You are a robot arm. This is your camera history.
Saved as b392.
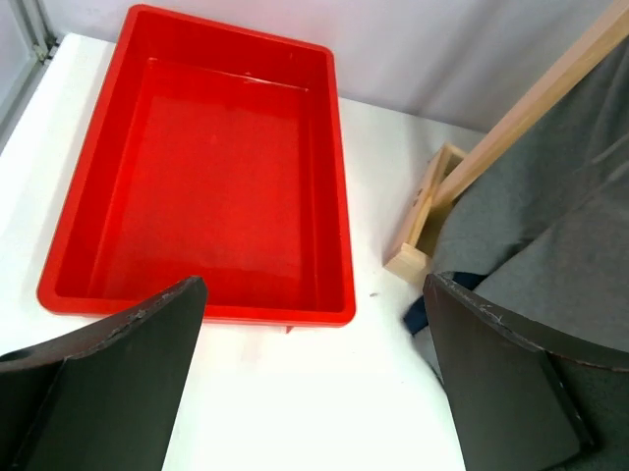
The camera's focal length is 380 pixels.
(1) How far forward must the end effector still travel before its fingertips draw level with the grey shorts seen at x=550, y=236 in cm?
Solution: 18.7 centimetres
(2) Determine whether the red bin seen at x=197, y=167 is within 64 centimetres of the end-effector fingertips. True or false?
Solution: true
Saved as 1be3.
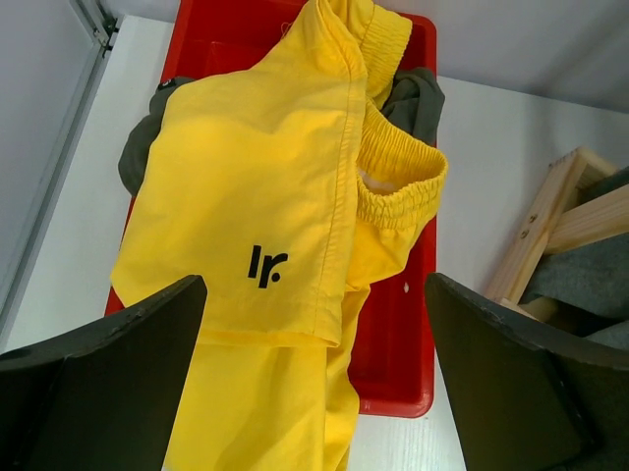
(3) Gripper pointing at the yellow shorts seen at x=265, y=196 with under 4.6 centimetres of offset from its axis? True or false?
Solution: false
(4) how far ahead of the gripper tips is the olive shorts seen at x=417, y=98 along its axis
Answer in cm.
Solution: 27.2 centimetres
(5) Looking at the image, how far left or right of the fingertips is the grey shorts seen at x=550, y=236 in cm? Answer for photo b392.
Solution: right: 26.3 centimetres
